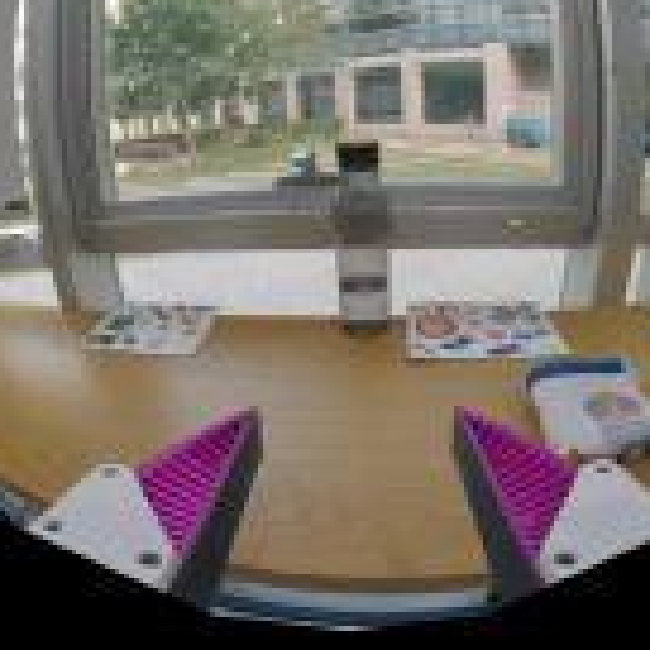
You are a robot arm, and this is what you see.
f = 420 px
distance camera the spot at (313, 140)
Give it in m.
0.619 meters
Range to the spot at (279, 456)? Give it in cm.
38.9 centimeters
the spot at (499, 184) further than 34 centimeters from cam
yes
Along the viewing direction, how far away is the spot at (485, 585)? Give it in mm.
260 millimeters
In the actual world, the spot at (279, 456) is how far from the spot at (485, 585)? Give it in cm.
22.3 centimeters
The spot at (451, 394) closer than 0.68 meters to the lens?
yes
